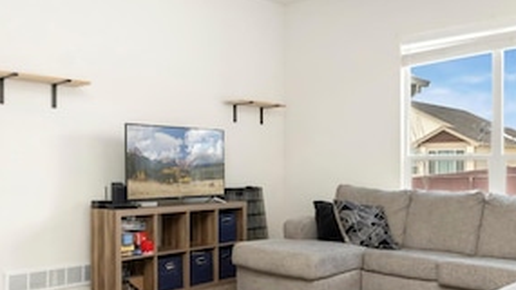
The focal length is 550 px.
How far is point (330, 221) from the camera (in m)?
4.668
